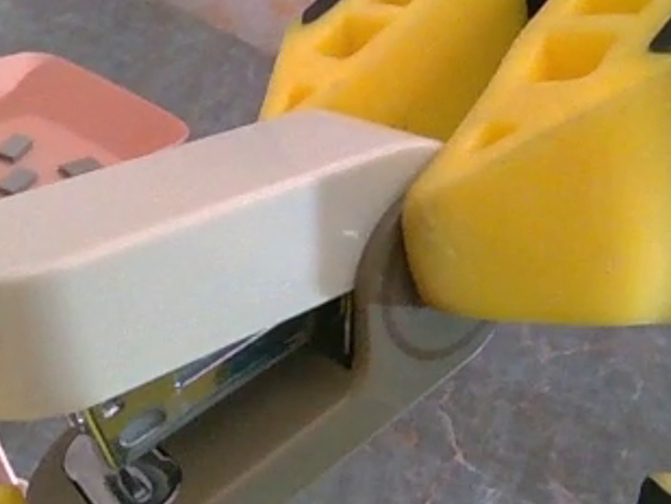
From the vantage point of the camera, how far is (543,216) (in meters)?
0.094

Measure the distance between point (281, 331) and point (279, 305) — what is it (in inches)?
0.44

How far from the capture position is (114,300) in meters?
0.078

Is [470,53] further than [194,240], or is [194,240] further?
[470,53]

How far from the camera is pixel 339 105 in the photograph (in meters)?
0.120

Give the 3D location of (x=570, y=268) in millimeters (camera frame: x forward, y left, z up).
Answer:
(97, -26, -2)

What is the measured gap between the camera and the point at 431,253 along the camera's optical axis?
96mm

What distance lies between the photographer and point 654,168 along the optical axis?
0.093 metres

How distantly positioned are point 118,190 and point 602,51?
5.9 centimetres

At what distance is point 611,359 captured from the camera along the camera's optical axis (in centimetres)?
53.2

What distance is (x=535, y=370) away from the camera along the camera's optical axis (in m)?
0.500

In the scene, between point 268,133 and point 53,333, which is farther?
point 268,133

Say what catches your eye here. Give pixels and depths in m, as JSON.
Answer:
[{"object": "stapler", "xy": [163, 261], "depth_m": 0.080}]

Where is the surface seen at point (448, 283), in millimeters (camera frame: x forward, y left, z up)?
(98, -13, -3)

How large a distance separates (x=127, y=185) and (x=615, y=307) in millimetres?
57

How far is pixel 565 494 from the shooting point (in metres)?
0.423

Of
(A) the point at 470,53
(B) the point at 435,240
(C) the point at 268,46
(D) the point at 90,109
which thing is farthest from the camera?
(C) the point at 268,46
